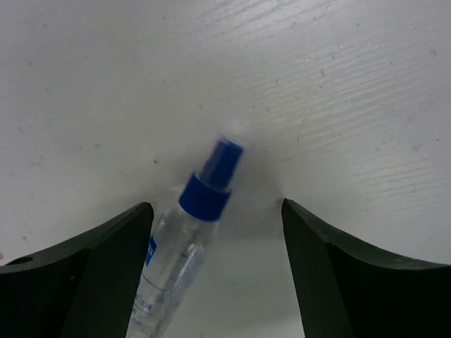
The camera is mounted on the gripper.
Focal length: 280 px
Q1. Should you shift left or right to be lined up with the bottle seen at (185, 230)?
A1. left

